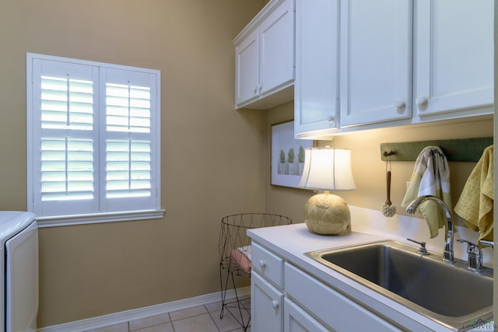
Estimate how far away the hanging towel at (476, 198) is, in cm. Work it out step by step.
Endpoints: (489, 145), (489, 240)
Physical size ≈ 36.3 cm
Apparent size = 240 - 145 = 95 px
Focal length ≈ 270 px
Distance = focal length × physical size / apparent size = 270 × 36.3 / 95 = 103.2 cm
